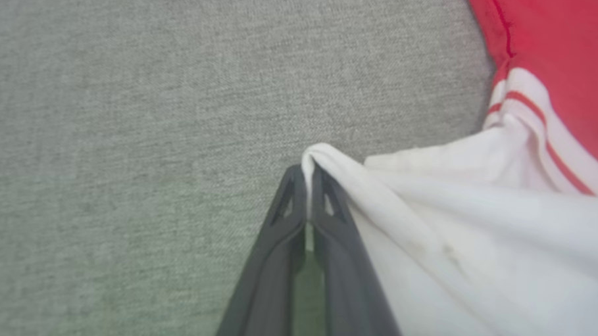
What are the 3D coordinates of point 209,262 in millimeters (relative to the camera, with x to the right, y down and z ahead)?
(-27, 29, 102)

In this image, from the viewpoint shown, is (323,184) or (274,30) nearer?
(323,184)

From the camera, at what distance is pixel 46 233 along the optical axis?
110 mm

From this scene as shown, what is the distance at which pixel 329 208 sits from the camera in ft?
0.29

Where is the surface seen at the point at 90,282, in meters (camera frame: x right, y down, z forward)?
(-0.064, 0.035, 0.104)

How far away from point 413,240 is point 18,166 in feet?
0.45

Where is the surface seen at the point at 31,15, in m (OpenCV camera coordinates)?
(-0.122, -0.070, 0.147)

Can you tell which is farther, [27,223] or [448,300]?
[27,223]

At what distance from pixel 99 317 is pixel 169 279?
2.3 centimetres

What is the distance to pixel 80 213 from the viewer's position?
111 mm

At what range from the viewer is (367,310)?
0.199ft

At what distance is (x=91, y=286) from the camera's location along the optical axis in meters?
0.10

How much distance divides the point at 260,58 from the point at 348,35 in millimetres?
35

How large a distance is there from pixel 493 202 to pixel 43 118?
159 mm

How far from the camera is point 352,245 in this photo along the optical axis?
7.3cm

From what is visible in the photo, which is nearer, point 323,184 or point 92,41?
point 323,184

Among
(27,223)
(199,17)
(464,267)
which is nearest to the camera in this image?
(464,267)

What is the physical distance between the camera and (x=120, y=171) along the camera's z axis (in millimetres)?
114

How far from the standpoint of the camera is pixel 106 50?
5.23 inches

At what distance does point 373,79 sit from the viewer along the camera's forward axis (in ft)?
0.38

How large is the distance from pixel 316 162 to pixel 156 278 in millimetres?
60

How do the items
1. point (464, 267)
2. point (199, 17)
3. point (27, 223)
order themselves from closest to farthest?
point (464, 267), point (27, 223), point (199, 17)

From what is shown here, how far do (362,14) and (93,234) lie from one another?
0.12 meters
